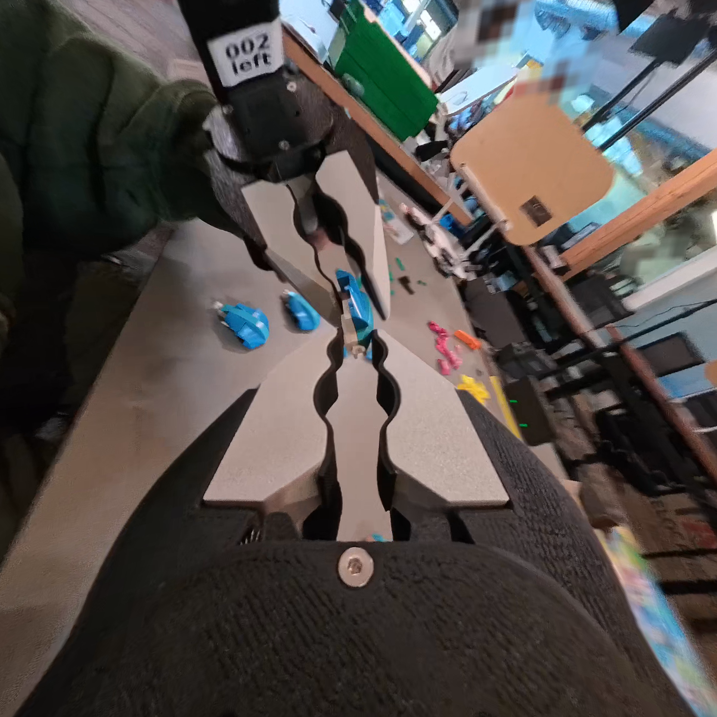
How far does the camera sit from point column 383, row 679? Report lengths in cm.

The camera is 3.9 cm from point column 383, row 679.

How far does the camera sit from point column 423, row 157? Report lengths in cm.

The camera is 93.2 cm from point column 423, row 157.

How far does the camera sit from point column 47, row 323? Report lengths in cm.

The camera is 27.1 cm from point column 47, row 323.

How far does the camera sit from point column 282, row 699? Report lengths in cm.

The camera is 3.8 cm from point column 282, row 699.

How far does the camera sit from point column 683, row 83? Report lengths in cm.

The camera is 153.3 cm from point column 683, row 83.

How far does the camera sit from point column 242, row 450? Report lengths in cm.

The camera is 7.6 cm from point column 242, row 450.

